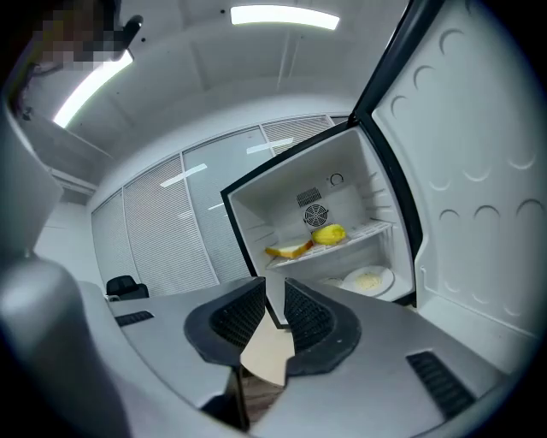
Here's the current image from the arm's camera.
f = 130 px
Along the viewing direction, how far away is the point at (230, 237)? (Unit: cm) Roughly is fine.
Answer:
130
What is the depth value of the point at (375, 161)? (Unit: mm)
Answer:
215
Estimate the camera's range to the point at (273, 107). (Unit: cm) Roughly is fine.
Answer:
157
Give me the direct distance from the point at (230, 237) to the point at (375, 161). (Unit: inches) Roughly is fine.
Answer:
52
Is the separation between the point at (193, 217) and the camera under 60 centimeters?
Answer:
No.
